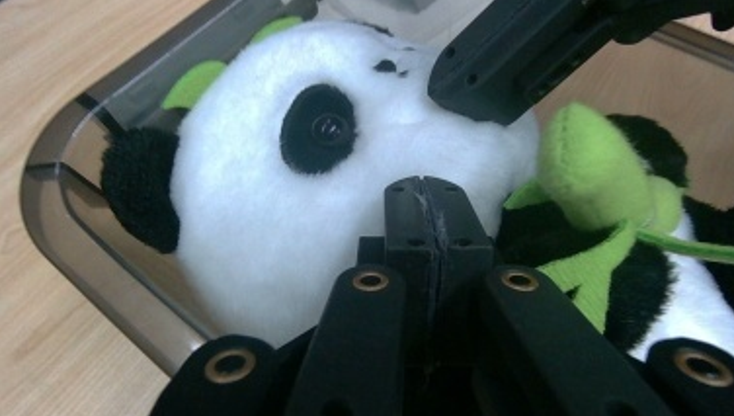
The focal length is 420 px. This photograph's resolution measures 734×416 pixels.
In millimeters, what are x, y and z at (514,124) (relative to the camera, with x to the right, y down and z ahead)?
(39, -22, 110)

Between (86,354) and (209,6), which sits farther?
(86,354)

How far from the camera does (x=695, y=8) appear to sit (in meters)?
0.08

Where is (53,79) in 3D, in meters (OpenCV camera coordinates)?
(-0.218, -0.090, 0.296)

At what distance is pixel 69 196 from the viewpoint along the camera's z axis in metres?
0.11

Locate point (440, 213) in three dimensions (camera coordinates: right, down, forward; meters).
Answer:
(0.014, 0.001, 0.081)

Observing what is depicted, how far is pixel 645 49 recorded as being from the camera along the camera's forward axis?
0.449 ft

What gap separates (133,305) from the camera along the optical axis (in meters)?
0.10

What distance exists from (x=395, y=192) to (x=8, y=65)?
1.154 ft

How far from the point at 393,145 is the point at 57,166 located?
0.09 metres

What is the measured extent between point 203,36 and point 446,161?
9.2 cm

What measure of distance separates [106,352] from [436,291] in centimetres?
20.8

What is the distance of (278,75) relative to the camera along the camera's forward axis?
11.8cm

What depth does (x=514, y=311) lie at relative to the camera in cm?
6.1

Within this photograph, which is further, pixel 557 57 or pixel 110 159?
pixel 110 159

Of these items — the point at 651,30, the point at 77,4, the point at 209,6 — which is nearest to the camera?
the point at 651,30

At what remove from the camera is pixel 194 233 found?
11.2cm

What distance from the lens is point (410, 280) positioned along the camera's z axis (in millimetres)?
72

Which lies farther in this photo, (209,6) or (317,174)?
(209,6)

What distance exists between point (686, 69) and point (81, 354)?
28.3 cm

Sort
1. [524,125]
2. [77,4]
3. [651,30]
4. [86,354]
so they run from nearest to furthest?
1. [651,30]
2. [524,125]
3. [86,354]
4. [77,4]

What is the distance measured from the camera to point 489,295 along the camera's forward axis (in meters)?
0.07
